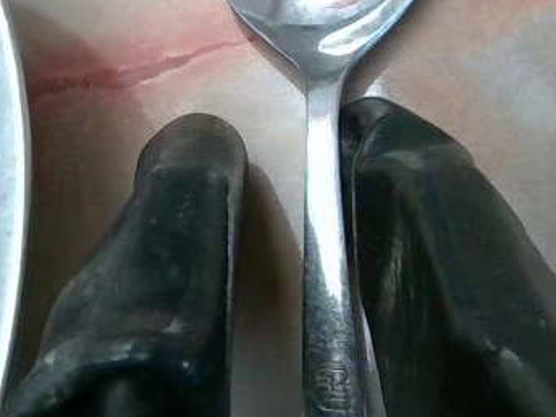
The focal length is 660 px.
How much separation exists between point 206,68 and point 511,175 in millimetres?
52

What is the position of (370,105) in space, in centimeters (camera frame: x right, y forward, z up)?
(1.4, 9.7, 1.5)

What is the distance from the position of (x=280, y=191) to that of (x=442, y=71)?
3.3 centimetres

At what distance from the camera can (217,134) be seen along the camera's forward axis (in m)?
0.089

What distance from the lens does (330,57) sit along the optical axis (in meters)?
0.107

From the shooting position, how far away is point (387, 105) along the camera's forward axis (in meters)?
0.097

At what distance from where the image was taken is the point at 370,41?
0.108m

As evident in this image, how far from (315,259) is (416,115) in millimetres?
26

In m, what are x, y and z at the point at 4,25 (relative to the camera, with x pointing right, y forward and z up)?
(-0.032, 0.075, 0.021)

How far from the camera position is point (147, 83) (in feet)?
0.362

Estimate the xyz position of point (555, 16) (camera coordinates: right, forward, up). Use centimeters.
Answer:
(4.3, 10.2, 3.0)

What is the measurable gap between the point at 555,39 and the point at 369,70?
2.9cm

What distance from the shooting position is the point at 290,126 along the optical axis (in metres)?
0.110

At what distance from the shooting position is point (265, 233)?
10.5 cm

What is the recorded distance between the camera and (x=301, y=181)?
0.106 metres

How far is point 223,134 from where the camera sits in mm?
90

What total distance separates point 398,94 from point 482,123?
0.048 feet
